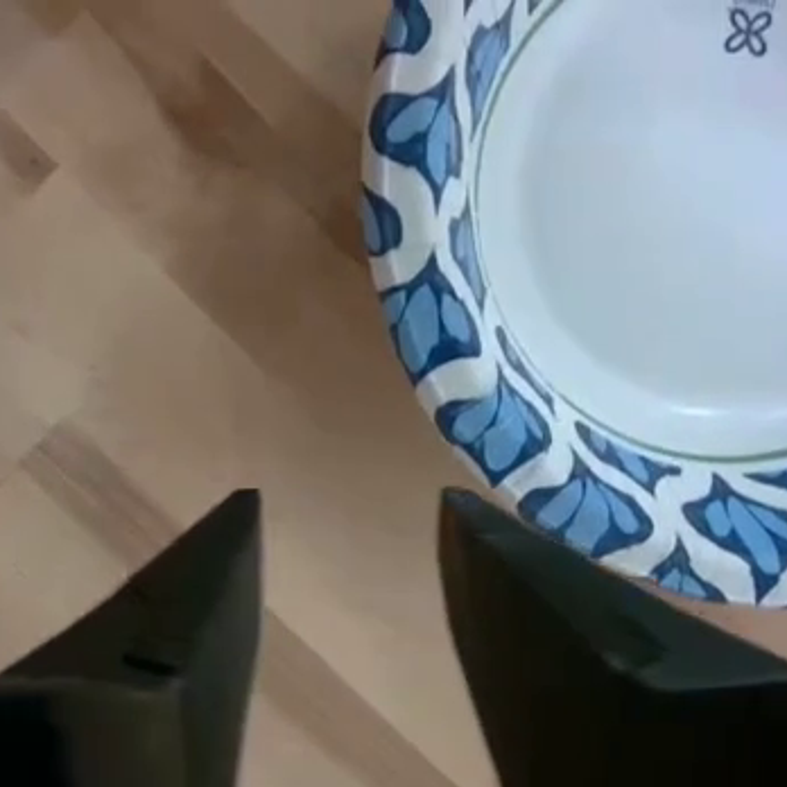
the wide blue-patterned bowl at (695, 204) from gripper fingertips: 13.5 cm
